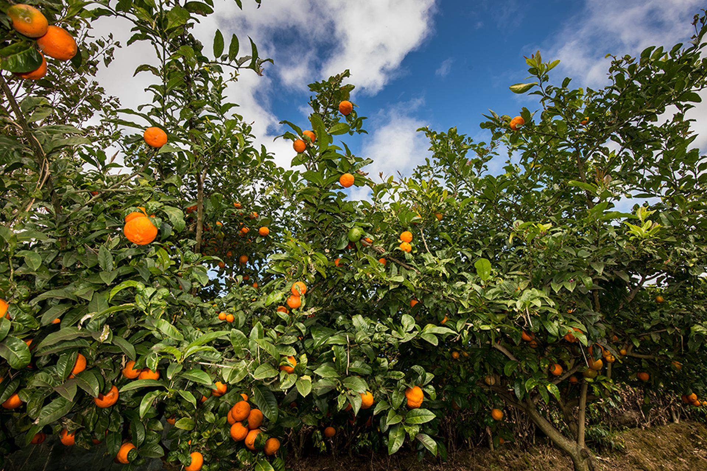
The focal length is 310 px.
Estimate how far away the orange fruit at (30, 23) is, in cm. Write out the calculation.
Endpoints: (11, 21), (47, 21)
True span ≈ 8.4 cm
Apparent span = 47 - 11 = 36 px
Depth = focal length · true span / apparent span = 310 · 8.4 / 36 = 72.3 cm
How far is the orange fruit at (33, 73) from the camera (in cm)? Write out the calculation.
Endpoints: (18, 76), (43, 54)
True span ≈ 9.1 cm
Apparent span = √((43 - 18)² + (76 - 54)²) = 33 px
Depth = focal length · true span / apparent span = 310 · 9.1 / 33 = 85.5 cm
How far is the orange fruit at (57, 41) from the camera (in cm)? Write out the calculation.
Endpoints: (44, 34), (74, 56)
True span ≈ 9.7 cm
Apparent span = √((74 - 44)² + (56 - 34)²) = 37 px
Depth = focal length · true span / apparent span = 310 · 9.7 / 37 = 81.3 cm
